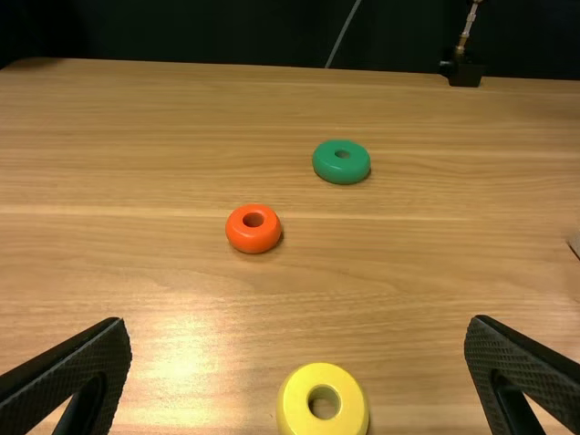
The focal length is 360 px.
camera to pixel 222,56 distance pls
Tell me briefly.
Its depth is about 578 mm.
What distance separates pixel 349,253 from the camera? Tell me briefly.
The depth is 283 mm.
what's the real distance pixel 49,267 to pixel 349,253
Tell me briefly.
About 224 mm.
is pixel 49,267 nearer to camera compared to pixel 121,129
yes
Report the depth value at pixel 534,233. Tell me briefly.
I'd estimate 310 mm.
